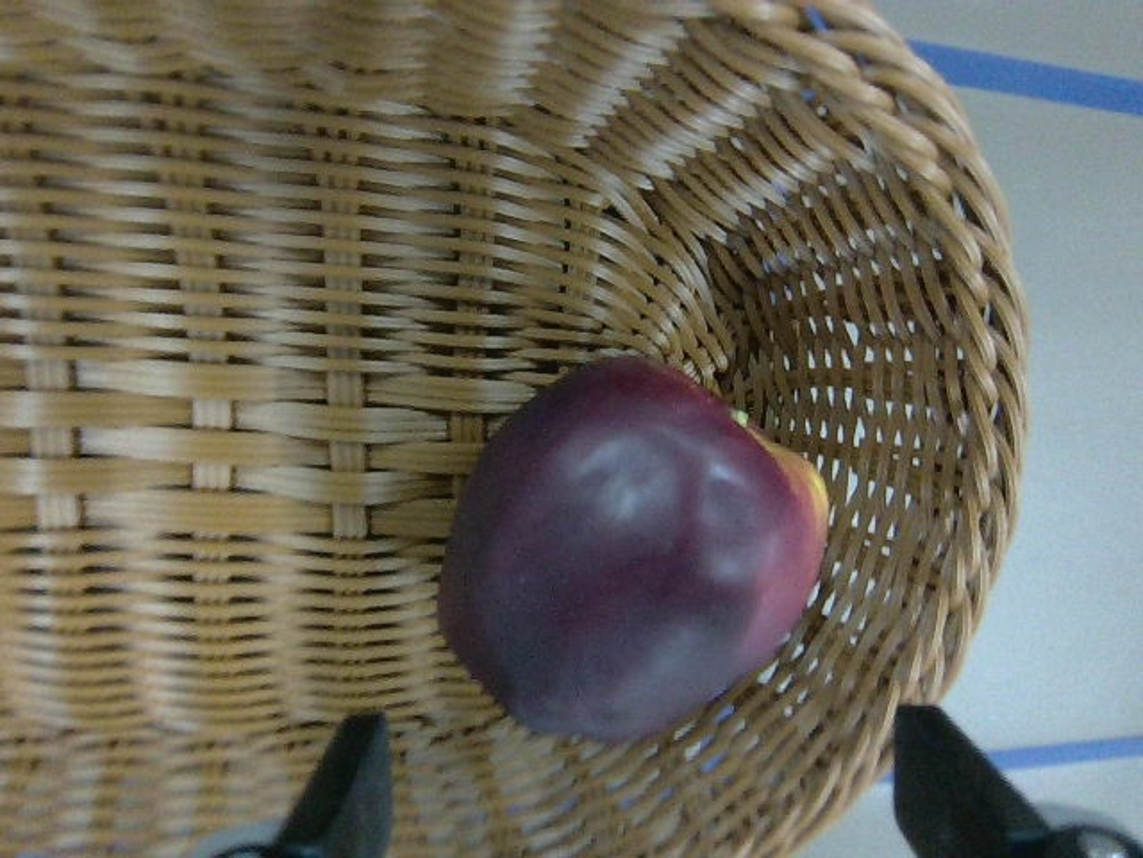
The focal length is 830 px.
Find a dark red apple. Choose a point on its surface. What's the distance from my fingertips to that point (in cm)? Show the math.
Where the fingertips would meet: at (636, 728), depth ≈ 16.0 cm
Dark red apple: at (636, 540), depth ≈ 18.0 cm
Forward = object depth - fingertip depth = 18.0 - 16.0 = 2.0 cm
Right of the fingertips ≈ 0.2 cm
Down from the fingertips ≈ -3.4 cm
Straight-line distance = sqrt(forward^2 + right^2 + down^2) = sqrt(2.0^2 + 0.2^2 + (-3.4)^2) = 3.9 cm
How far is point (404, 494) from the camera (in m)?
0.219
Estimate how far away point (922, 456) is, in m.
0.208
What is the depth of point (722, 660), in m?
0.194
